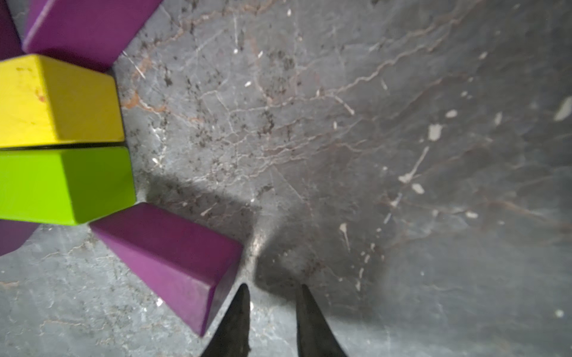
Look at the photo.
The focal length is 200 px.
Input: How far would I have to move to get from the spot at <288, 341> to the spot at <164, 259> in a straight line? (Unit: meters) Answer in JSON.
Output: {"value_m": 0.076}
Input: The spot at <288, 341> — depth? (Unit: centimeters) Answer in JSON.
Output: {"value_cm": 10.4}
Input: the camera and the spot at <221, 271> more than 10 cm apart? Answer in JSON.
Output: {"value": false}
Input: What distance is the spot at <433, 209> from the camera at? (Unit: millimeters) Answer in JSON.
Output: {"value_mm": 79}
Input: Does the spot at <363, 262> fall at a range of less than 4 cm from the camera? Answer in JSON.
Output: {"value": false}
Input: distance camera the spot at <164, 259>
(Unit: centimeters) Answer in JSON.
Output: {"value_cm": 7.6}
